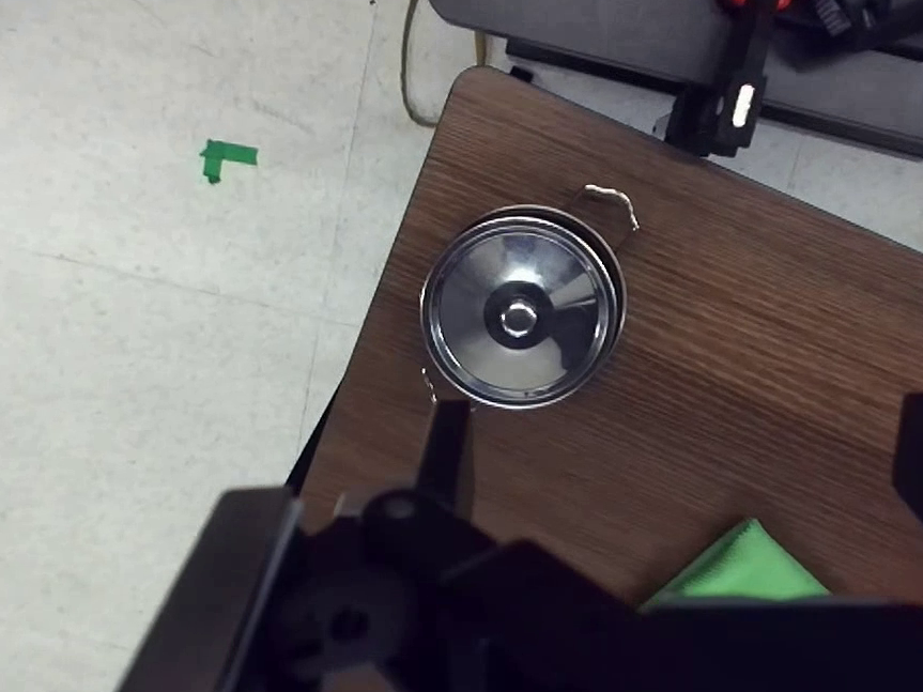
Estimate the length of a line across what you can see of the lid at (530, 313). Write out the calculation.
True size ≈ 9.4 cm
Edge pixels: (442, 254), (603, 362)
Apparent size = √((603 − 442)² + (362 − 254)²) = 194 px
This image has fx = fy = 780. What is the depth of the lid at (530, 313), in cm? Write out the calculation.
Depth = focal length × true size / apparent size = 780 × 9.4 / 194 = 37.8 cm
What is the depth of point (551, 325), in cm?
37.6
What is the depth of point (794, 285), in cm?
41.7
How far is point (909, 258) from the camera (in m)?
0.414
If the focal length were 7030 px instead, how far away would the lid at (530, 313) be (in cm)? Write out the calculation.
Depth = focal length × true size / apparent size = 7030 × 9.4 / 194 = 340.6 cm
